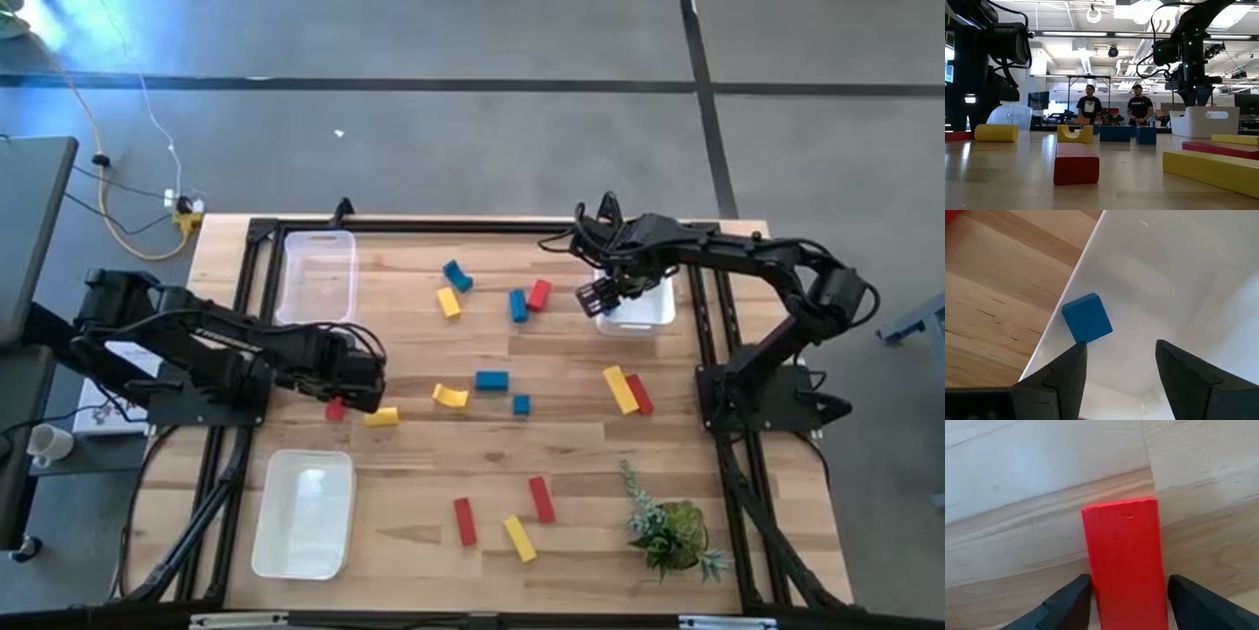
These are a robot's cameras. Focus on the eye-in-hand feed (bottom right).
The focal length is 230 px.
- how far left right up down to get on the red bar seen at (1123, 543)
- 0.007 meters left and 0.026 meters up
